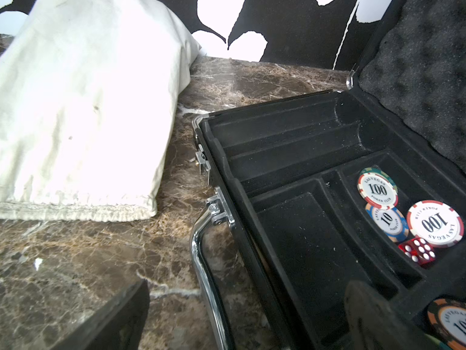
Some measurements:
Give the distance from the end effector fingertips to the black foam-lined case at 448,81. Approximately 25.5 cm.
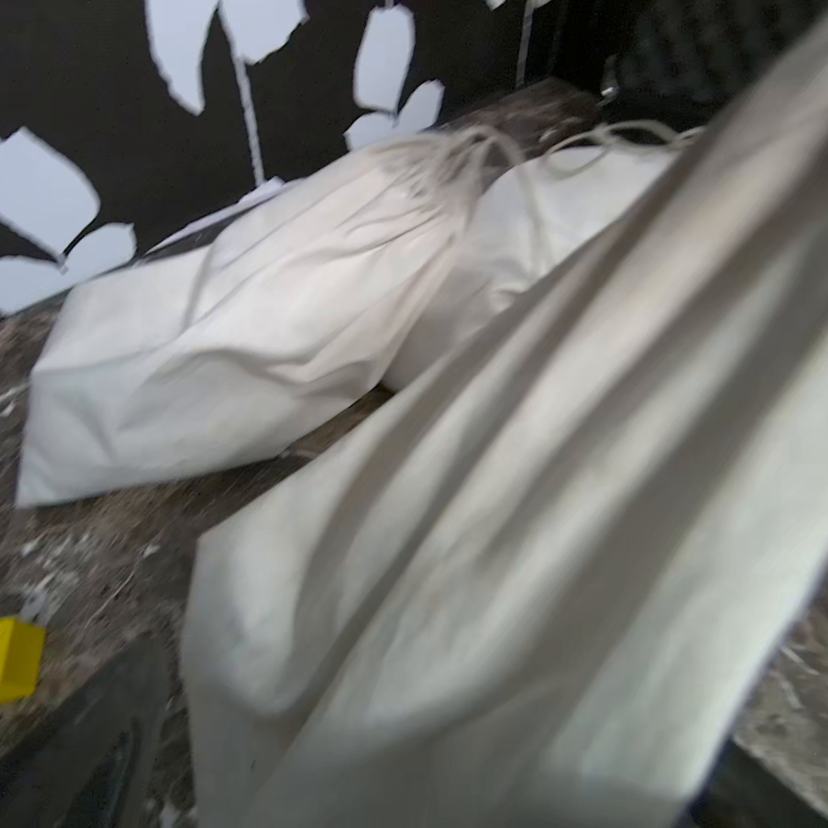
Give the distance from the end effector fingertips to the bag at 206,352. Approximately 16.2 cm.
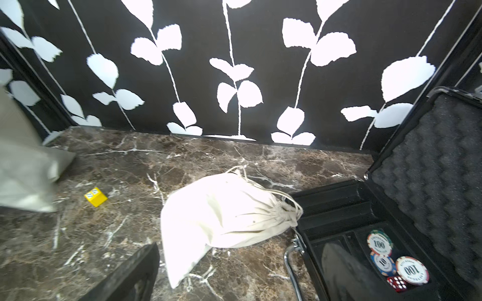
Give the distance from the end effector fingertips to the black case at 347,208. Approximately 37.3 cm.
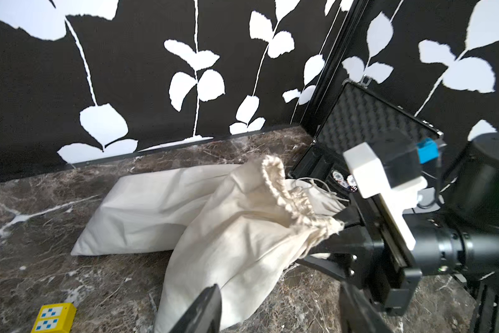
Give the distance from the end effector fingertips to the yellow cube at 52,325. Approximately 34.3 cm.
